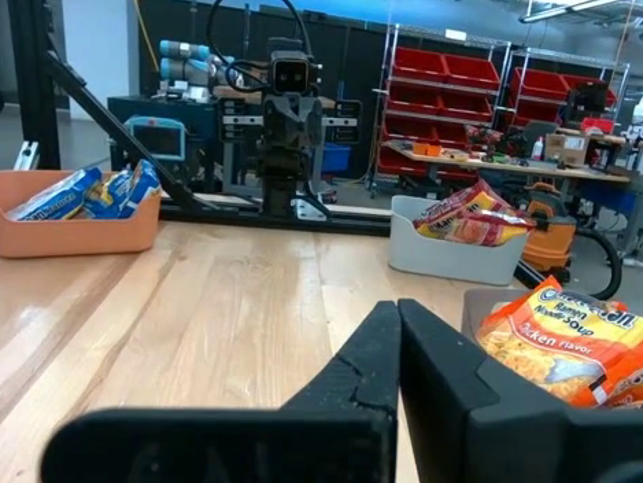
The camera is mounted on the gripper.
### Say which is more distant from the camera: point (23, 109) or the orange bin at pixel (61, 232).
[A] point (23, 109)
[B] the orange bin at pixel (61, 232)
[A] point (23, 109)

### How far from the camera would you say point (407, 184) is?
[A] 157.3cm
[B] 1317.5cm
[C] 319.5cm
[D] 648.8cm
[C] 319.5cm

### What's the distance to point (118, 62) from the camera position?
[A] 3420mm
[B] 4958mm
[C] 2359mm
[B] 4958mm

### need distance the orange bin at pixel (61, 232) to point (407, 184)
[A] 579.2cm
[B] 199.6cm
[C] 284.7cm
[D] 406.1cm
[C] 284.7cm

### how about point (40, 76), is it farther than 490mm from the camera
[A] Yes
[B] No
[A] Yes

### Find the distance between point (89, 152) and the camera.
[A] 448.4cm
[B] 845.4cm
[A] 448.4cm

